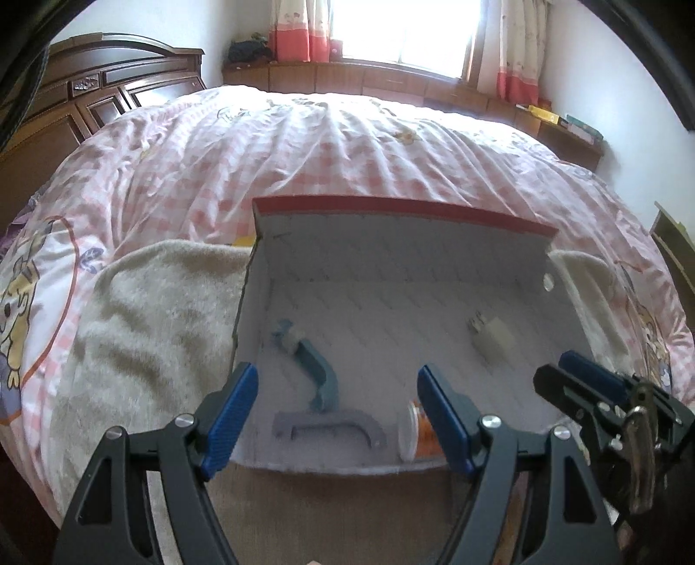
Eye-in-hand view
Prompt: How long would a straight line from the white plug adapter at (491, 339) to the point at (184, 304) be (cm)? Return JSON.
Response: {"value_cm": 26.7}

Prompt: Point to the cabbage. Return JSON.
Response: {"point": null}

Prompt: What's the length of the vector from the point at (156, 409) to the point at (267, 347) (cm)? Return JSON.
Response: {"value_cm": 10.7}

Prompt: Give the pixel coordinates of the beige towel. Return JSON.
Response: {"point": [143, 313]}

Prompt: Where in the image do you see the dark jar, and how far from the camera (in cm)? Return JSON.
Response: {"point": null, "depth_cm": null}

